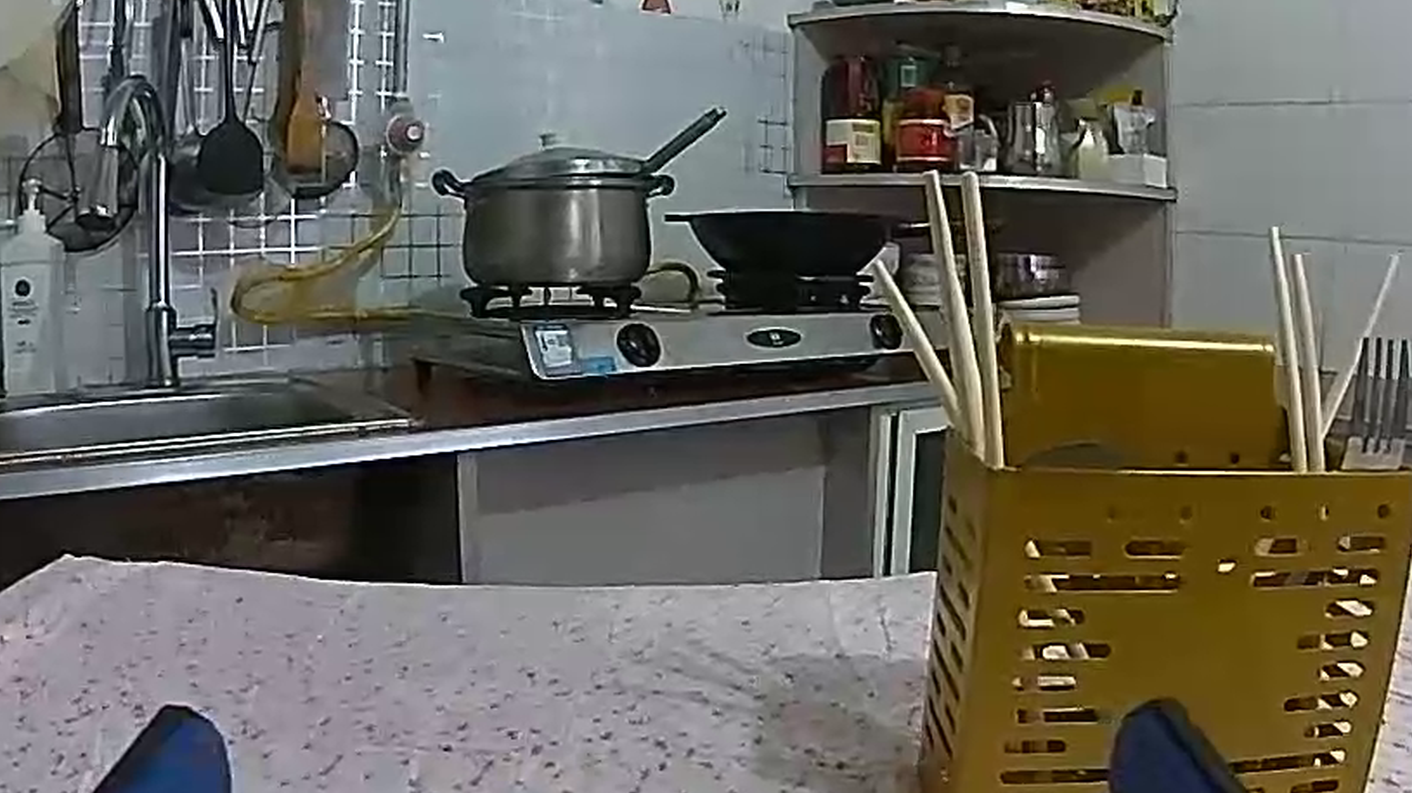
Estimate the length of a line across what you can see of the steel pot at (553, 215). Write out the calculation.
Real size ~ 18.0 cm
Edge pixels: (579, 149), (609, 288)
Apparent size = sqrt((609 - 579)**2 + (288 - 149)**2) = 142 px
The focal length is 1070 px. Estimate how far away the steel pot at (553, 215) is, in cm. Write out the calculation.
Distance = focal length * real size / apparent size = 1070 * 18.0 / 142 = 135.6 cm
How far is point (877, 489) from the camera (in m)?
1.434
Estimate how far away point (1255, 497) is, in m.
0.285
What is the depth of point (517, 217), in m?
1.322
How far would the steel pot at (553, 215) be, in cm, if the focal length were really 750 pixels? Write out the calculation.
Distance = focal length * real size / apparent size = 750 * 18.0 / 142 = 95.1 cm
